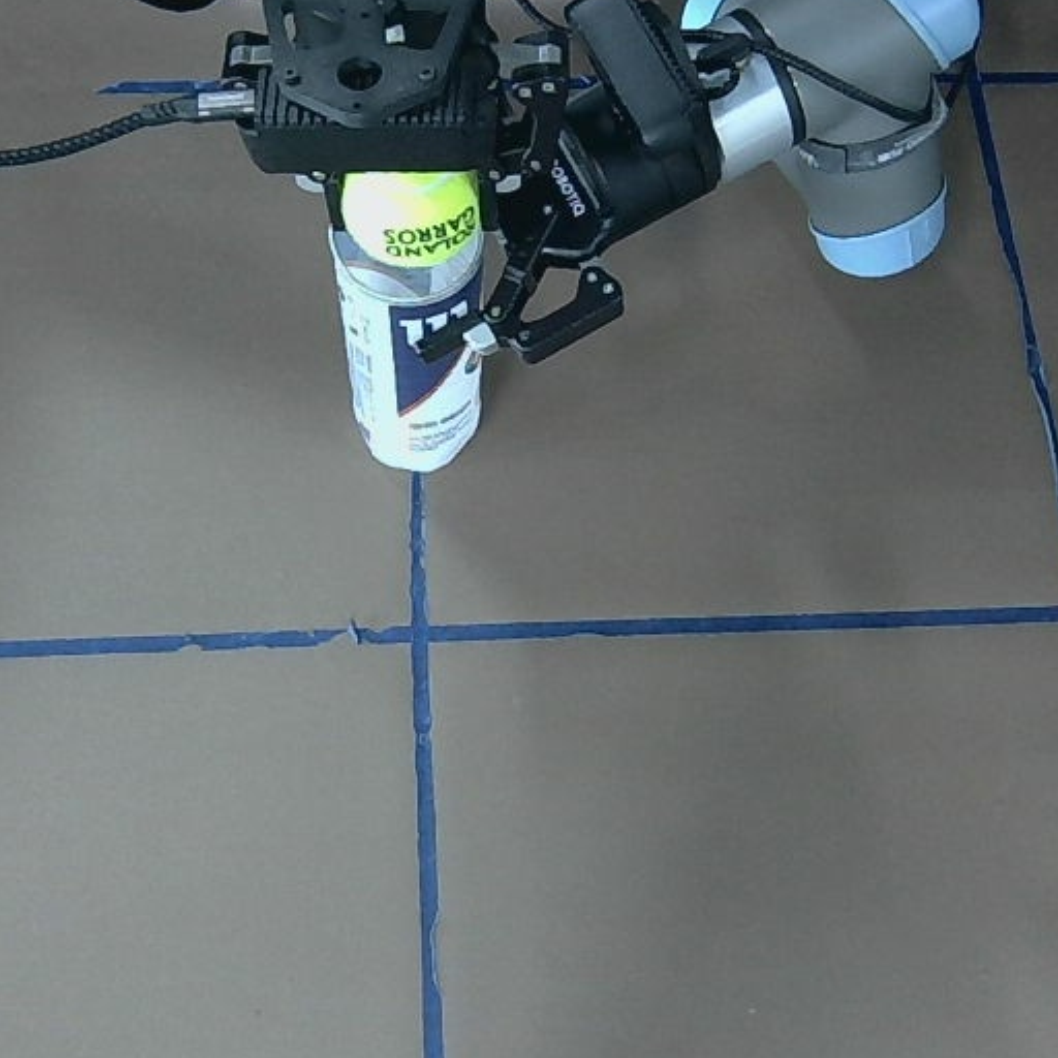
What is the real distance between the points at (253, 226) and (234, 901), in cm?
43.0
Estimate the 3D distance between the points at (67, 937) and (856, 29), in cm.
61.8
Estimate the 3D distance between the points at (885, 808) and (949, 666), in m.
0.096
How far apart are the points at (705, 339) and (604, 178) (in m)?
0.253
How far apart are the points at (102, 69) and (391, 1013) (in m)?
0.649
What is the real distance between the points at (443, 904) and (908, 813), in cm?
26.7
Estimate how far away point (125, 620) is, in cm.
83.5
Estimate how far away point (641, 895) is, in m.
0.781
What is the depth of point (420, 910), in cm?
77.2
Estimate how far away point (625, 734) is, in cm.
81.6
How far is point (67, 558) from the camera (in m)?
0.845
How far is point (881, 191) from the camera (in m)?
0.765
